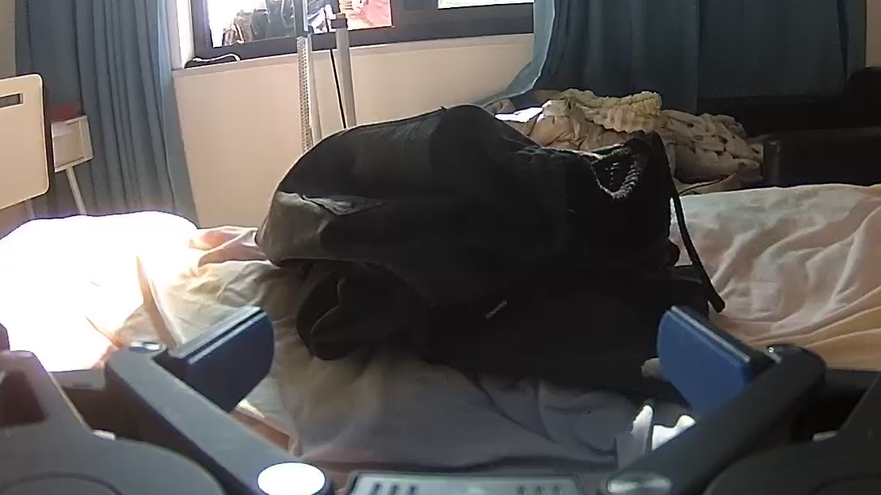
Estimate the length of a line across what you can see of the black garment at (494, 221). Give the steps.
Real span ≈ 19.7 cm
Endpoints: (478, 371), (506, 124)
Span in the image = √((506 − 478)² + (371 − 124)²) = 249 px
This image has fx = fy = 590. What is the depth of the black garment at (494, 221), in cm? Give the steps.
Distance = focal length × real span / span in the image = 590 × 19.7 / 249 = 46.7 cm
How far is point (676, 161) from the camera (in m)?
1.341
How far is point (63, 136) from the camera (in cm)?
165.3
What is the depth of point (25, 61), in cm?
178.3
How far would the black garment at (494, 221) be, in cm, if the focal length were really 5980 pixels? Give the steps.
Distance = focal length × real span / span in the image = 5980 × 19.7 / 249 = 473.1 cm
